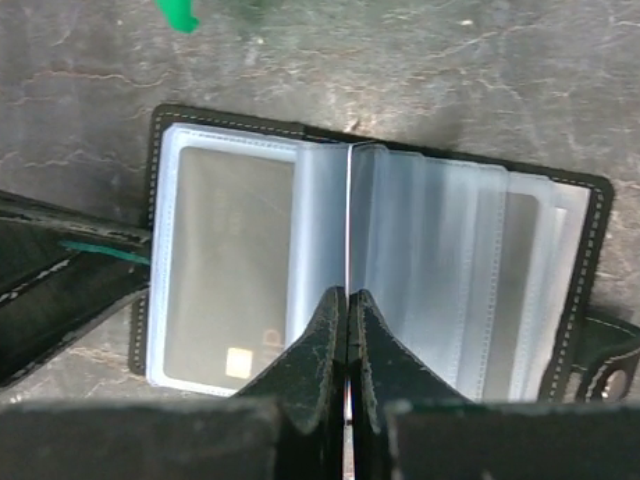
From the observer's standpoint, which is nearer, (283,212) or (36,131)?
(283,212)

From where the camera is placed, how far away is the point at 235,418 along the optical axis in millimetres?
34

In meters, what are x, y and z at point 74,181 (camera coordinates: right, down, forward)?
(-0.100, -0.024, 0.228)

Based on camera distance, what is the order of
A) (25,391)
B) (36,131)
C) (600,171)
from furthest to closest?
(25,391) → (36,131) → (600,171)

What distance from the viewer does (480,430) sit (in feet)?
0.107

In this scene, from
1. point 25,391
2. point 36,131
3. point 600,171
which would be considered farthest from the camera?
point 25,391

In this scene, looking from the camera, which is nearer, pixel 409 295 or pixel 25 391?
pixel 409 295

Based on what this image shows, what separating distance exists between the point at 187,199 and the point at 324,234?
4.9 cm

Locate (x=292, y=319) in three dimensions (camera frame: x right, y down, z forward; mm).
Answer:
(-9, 27, 190)

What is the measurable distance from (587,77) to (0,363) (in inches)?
7.75

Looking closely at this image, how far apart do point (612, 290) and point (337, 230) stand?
0.090 m

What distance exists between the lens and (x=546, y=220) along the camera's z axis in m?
0.166

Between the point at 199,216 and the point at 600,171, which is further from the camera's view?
the point at 199,216

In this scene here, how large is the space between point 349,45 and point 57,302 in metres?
0.128

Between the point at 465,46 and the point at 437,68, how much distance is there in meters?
0.011

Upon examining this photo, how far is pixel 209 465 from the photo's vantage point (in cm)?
3.2

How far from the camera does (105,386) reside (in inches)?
9.54

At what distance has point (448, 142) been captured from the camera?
174 mm

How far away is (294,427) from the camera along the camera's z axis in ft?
0.130

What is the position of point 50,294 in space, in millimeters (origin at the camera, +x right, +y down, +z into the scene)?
(-87, 18, 181)

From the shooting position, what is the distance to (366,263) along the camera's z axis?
182mm

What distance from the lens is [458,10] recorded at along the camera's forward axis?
6.54 inches

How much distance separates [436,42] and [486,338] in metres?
0.097
